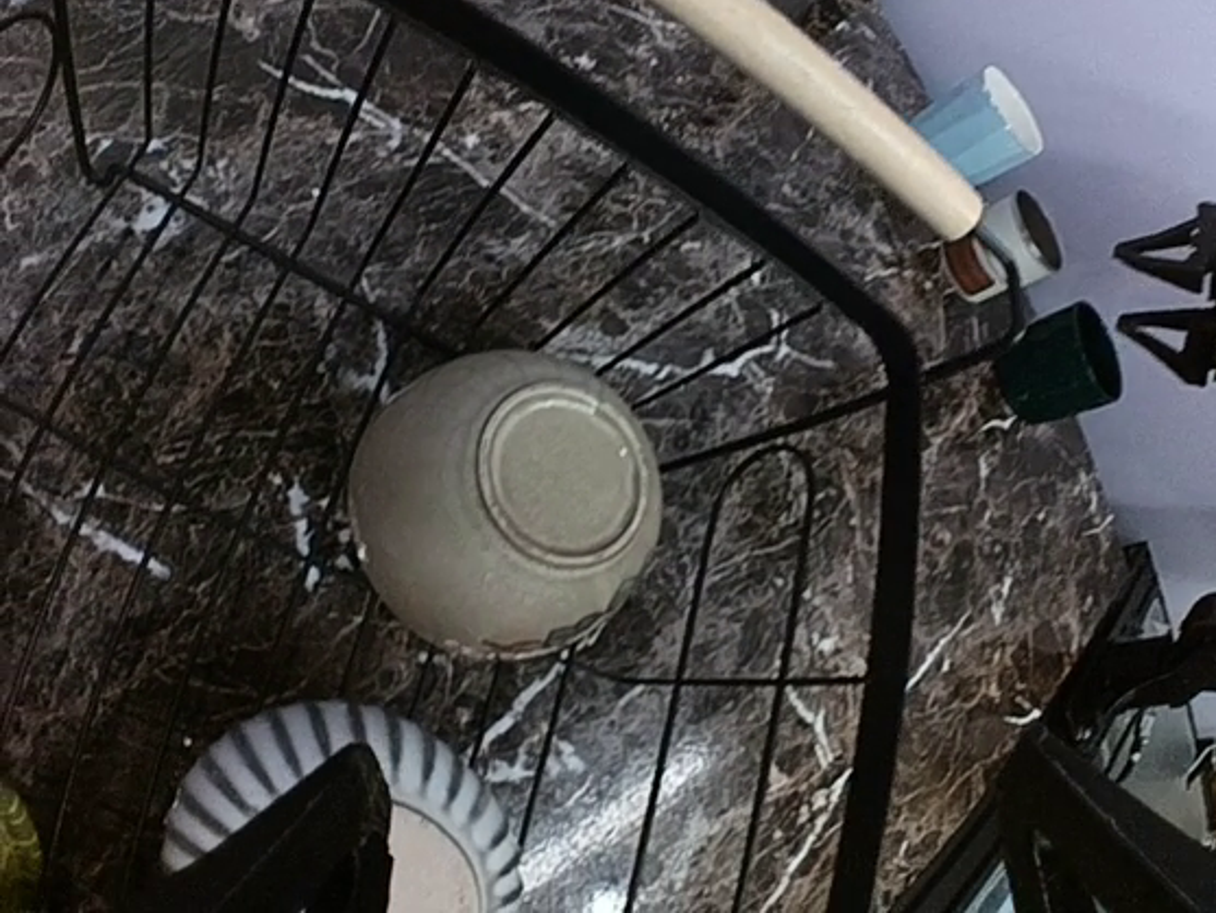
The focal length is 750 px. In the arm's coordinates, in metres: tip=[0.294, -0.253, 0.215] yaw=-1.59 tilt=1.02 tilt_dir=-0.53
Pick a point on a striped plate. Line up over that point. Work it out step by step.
Striped plate: at (284, 743)
Where the gripper would land: (434, 742)
Offset right in the image: about -0.039 m
Offset up in the image: about -0.004 m
Image right, in the arm's axes = (cos(yaw), sin(yaw)) = (cos(-1.59), sin(-1.59)) = (-0.019, -1.000)
Image up, in the arm's axes = (-sin(yaw), cos(yaw)) = (1.000, -0.019)
Move = offset right * image right + offset up * image up = -0.039 * (-0.019, -1.000) + (-0.004) * (1.000, -0.019) = (-0.003, 0.039) m
Goal = tip + move = (0.294, -0.253) + (-0.003, 0.039) = (0.291, -0.214) m
Length of the move = sqrt((-0.003)^2 + 0.039^2) = 0.039 m
Lined up to begin with (within 0.02 m)? 0.039 >= 0.02, so no
